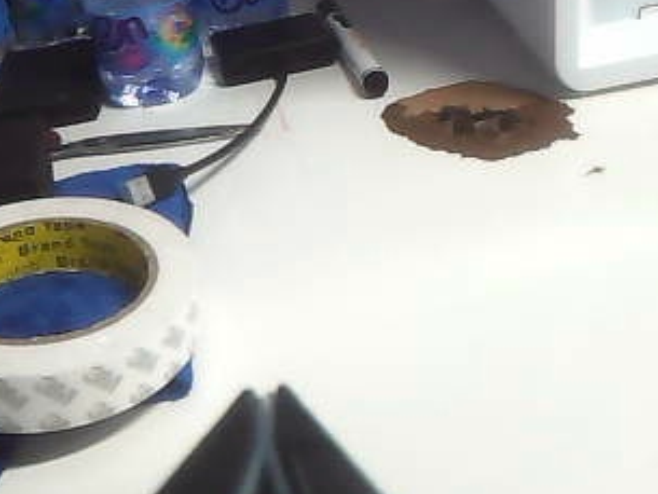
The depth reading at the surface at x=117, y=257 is 15.8 inches.
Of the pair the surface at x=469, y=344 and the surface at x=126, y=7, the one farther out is the surface at x=126, y=7.
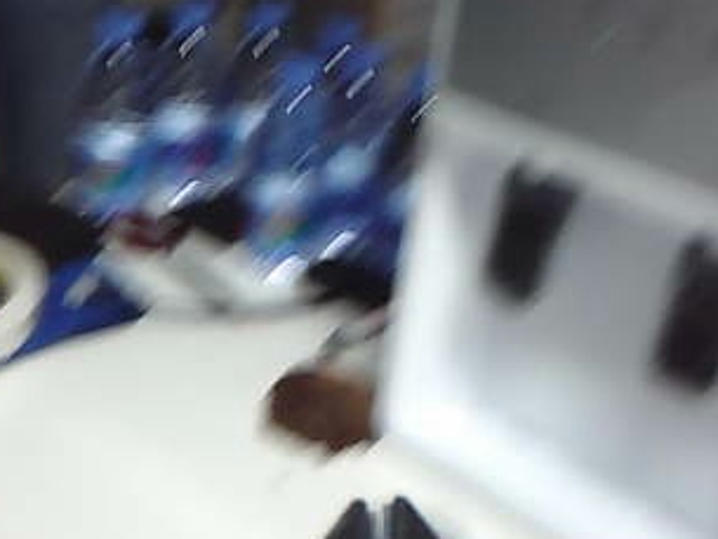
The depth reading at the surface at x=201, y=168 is 38.3 inches.
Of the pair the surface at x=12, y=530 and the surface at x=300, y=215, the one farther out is the surface at x=300, y=215.
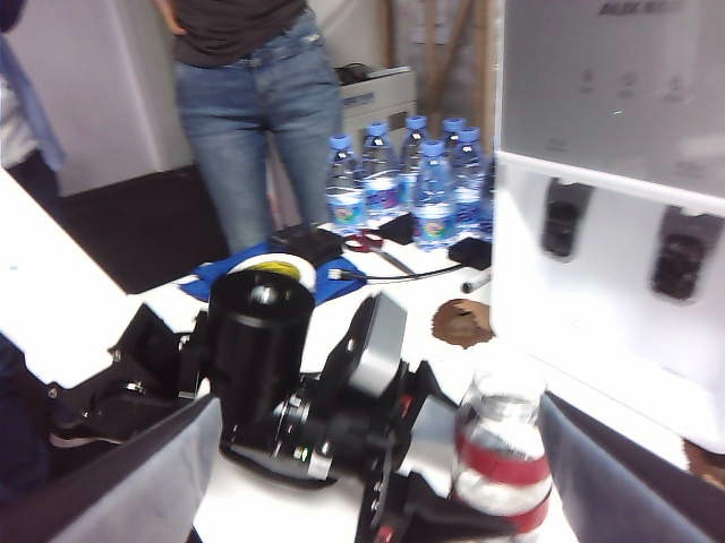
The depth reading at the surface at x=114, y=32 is 115.1 inches.
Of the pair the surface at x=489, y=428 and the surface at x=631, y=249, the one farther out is the surface at x=631, y=249.
